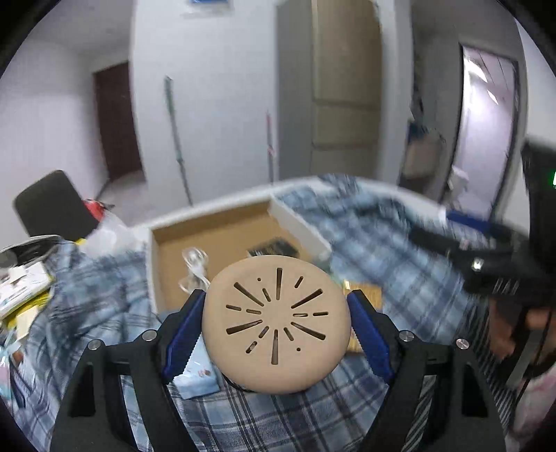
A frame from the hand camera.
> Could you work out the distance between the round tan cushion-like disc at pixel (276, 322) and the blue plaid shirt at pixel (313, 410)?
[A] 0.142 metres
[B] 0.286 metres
A
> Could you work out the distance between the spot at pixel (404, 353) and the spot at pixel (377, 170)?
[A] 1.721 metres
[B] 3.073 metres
A
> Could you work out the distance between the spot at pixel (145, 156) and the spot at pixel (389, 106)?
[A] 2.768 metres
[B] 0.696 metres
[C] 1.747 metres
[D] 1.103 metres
C
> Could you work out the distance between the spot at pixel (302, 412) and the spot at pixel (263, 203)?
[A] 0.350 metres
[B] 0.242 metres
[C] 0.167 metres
A
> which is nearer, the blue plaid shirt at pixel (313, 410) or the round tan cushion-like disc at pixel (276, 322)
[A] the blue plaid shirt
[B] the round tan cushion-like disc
B
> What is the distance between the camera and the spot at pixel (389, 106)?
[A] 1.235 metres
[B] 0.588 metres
A
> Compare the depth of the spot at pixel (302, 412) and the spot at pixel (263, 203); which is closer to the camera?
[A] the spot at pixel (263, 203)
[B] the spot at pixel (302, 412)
B
